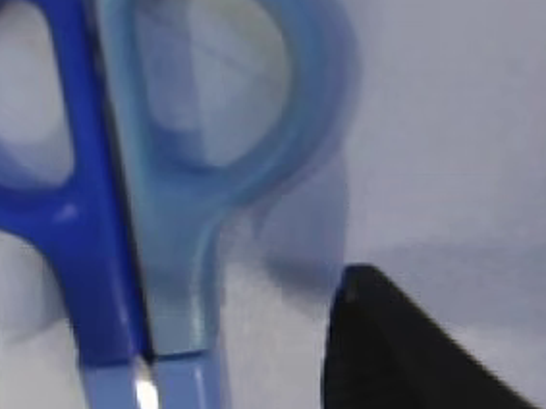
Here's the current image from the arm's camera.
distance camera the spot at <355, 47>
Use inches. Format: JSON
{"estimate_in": 4.5}
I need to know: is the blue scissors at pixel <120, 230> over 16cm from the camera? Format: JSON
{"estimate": false}
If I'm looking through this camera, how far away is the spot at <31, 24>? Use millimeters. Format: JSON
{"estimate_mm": 112}
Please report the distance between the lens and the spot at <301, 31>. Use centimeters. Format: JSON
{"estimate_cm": 11.3}
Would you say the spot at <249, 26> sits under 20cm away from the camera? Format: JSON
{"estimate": true}
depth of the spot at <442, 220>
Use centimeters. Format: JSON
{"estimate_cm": 12.6}
